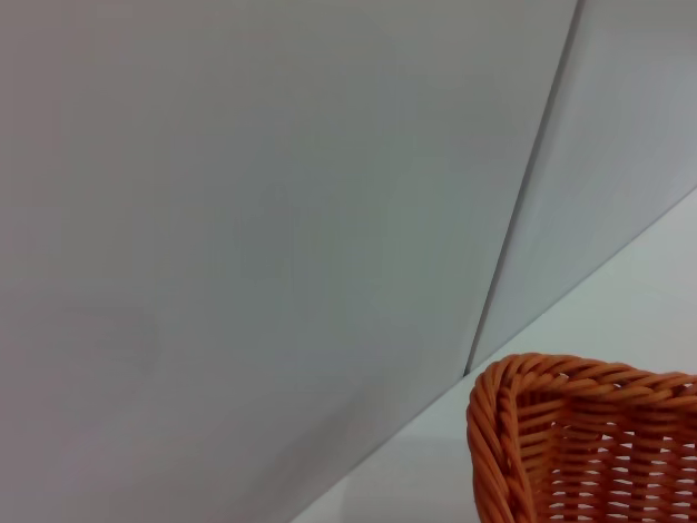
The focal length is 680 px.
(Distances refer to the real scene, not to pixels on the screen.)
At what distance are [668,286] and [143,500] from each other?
0.37 meters

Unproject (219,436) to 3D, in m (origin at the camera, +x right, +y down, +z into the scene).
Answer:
(-0.042, 0.057, 0.220)

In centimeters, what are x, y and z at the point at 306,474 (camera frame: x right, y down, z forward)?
(-1.7, 8.9, 28.4)

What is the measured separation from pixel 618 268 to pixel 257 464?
309mm

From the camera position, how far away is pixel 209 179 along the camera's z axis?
158 mm

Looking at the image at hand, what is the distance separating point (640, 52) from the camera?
0.31 m

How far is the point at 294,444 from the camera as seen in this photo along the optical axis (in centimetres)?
26.2

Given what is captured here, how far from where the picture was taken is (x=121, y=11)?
0.12 metres

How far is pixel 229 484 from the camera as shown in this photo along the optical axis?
24.1cm

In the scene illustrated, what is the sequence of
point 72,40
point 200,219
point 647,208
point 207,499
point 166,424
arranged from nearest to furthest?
point 72,40 → point 200,219 → point 166,424 → point 207,499 → point 647,208

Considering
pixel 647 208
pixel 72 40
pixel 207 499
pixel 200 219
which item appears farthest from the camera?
pixel 647 208

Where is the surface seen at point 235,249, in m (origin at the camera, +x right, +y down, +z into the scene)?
(-0.030, -0.003, 0.177)

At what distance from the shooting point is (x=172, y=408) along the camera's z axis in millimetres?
194

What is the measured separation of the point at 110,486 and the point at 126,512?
17 millimetres

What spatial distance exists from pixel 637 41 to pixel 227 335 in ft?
0.74

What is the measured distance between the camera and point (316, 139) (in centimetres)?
17.8

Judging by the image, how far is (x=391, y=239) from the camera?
0.23 meters

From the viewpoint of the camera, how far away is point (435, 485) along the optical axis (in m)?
0.31

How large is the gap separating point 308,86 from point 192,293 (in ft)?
0.20

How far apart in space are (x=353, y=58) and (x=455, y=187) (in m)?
0.09

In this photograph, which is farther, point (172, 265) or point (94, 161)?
point (172, 265)

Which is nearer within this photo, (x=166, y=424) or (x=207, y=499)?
(x=166, y=424)

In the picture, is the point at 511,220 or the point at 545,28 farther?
the point at 511,220
